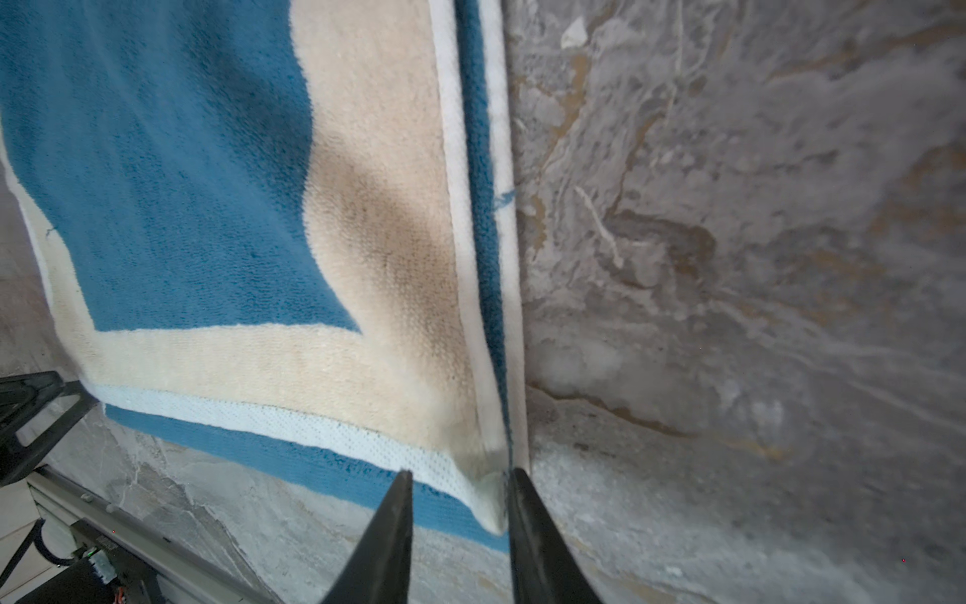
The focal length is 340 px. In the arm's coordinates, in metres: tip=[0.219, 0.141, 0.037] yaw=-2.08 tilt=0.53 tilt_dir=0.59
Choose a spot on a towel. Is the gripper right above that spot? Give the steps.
Towel: pixel (259, 166)
Where the gripper would land: (476, 459)
Error right in the image ≈ -0.063 m
Error up in the image ≈ 0.082 m
Image right, in the arm's axes = (cos(yaw), sin(yaw)) = (cos(-2.08), sin(-2.08)) = (-0.487, -0.873)
Image up, in the arm's axes = (-sin(yaw), cos(yaw)) = (0.873, -0.487)
Move = error right × image right + error up × image up = -0.063 × (-0.487, -0.873) + 0.082 × (0.873, -0.487) = (0.102, 0.015) m
Goal = tip + move = (0.219, 0.141) + (0.102, 0.015) = (0.321, 0.156) m
Length of the move = √(0.102² + 0.015²) = 0.103 m
Lined up (within 0.02 m)? 0.103 ≥ 0.02, so no
